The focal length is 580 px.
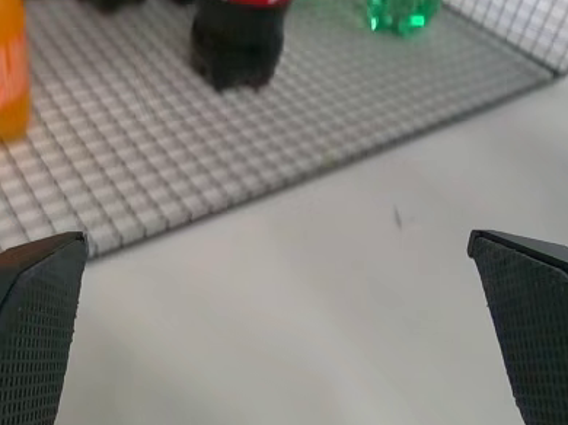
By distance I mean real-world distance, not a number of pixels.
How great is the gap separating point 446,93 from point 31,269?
0.38m

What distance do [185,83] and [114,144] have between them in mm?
76

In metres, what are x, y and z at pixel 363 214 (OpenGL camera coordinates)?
(0.041, -0.001, -0.306)

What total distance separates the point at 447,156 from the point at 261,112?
117mm

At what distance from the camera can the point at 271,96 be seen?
36.8cm

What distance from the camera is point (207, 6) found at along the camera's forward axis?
326mm

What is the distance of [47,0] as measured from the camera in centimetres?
39.7

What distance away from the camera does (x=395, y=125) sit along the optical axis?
37.3 centimetres

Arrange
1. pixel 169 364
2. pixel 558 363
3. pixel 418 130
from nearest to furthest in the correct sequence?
1. pixel 558 363
2. pixel 169 364
3. pixel 418 130

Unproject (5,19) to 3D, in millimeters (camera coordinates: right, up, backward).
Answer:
(-124, 86, -241)

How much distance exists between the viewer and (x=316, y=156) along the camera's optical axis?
0.33 metres

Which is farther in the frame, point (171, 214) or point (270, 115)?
point (270, 115)

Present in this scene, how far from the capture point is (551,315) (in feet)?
0.28

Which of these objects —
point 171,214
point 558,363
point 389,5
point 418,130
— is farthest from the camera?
point 389,5

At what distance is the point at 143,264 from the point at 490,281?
7.08 inches

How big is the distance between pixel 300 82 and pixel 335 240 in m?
0.14

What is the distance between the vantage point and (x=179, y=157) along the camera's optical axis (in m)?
0.31

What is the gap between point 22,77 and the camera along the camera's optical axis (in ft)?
0.87

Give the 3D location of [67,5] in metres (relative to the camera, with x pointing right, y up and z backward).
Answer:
(-0.157, 0.152, -0.398)

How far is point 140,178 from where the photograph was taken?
11.48 inches

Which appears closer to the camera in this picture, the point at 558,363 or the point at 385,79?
the point at 558,363

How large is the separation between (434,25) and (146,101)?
11.02 inches

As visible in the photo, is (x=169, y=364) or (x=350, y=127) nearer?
(x=169, y=364)
